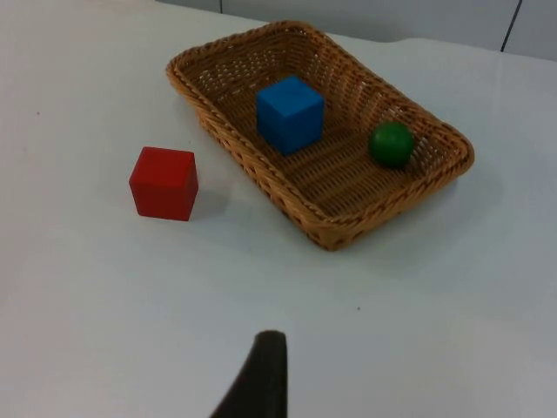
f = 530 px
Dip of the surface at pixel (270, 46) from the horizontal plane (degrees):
80 degrees
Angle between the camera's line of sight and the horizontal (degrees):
49 degrees
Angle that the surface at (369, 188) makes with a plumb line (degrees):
88 degrees
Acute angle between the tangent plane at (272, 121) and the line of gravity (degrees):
0 degrees
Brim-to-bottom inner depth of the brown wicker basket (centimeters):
5.6 centimetres
